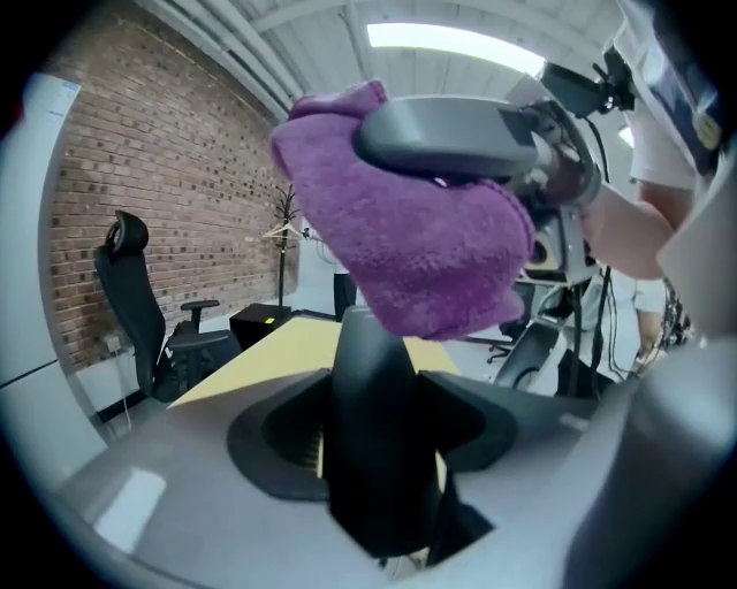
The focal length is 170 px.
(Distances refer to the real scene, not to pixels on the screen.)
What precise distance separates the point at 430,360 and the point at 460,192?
0.488 m

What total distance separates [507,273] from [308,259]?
2.633 m

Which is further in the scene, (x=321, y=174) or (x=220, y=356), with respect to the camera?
(x=220, y=356)

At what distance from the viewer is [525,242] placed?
0.067 metres

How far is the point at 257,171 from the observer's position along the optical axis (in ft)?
4.357

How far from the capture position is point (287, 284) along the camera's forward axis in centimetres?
228.3

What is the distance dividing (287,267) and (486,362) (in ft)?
9.246

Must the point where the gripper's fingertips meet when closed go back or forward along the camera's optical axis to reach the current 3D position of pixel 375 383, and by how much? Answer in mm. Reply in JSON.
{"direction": "back", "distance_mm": 29}

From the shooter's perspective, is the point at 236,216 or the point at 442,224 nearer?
the point at 442,224

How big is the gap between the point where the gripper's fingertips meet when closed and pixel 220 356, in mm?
995

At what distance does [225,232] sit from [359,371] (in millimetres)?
1731

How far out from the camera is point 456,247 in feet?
0.224

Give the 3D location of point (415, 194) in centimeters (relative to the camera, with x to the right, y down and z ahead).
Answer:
(1.9, -4.0, 6.8)

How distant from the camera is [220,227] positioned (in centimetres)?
112.8

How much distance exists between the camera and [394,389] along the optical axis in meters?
0.079

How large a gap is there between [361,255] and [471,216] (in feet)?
0.172

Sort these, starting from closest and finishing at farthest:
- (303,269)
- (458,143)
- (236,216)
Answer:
(458,143) < (236,216) < (303,269)

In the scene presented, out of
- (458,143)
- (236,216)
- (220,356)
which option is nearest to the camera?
(458,143)

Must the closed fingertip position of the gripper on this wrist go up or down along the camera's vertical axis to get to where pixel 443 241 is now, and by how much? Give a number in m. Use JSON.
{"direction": "up", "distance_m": 0.074}

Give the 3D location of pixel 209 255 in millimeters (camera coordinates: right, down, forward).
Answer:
(-1284, -264, 1079)

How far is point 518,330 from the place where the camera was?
66.90 inches

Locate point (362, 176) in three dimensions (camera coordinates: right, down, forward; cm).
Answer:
(-0.4, -4.9, 6.8)

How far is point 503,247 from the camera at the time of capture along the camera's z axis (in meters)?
0.068

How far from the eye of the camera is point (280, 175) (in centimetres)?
164.8

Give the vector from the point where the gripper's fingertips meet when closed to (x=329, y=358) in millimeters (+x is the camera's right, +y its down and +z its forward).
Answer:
(-115, 130, 326)

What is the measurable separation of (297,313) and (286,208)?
1.530 metres

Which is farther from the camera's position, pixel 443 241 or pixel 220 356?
pixel 220 356
